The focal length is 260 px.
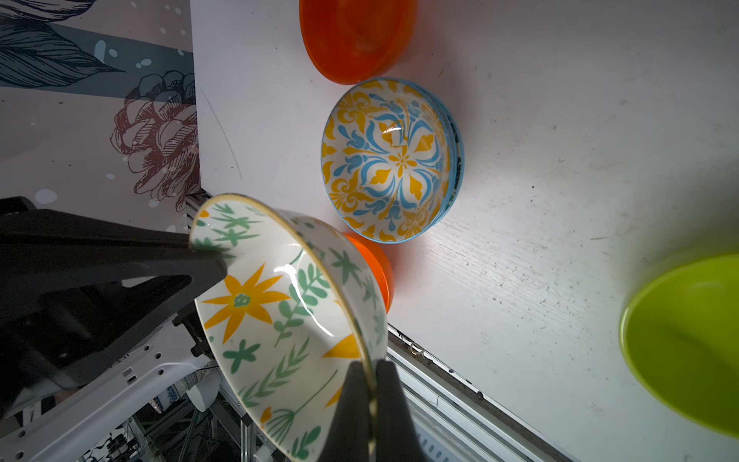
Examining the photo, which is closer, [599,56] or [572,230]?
[599,56]

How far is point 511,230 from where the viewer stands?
9.46 inches

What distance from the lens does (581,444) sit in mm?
258

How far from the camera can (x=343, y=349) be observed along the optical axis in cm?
14.9

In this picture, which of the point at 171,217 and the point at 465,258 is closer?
the point at 465,258

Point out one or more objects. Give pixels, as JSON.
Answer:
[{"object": "lime bowl", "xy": [688, 339]}]

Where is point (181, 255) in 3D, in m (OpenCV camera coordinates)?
(-0.089, 0.012, 0.123)

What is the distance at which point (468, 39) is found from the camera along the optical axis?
0.22 metres

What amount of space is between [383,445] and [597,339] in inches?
10.27

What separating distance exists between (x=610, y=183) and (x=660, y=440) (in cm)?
21.4

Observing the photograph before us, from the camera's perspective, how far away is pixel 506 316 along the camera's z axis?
0.26 meters

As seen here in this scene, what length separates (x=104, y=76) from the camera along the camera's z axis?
398mm

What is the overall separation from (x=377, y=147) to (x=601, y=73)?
0.562 ft

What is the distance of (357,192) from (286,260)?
0.376 ft

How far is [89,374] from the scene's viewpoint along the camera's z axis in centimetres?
11.3

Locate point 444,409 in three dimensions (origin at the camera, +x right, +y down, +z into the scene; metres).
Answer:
(0.097, 0.218, 0.336)

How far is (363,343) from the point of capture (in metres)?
0.08

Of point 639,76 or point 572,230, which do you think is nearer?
point 639,76
